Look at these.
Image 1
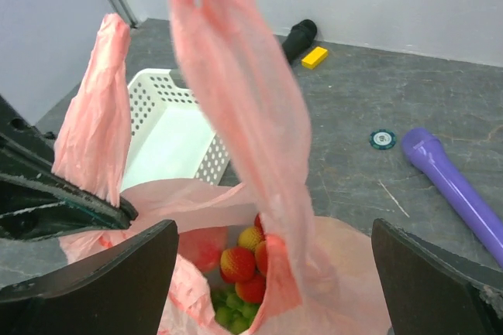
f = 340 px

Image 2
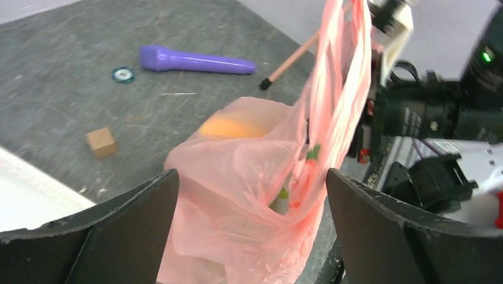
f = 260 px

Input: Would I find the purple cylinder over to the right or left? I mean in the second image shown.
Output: Left
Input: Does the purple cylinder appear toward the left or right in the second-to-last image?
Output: Right
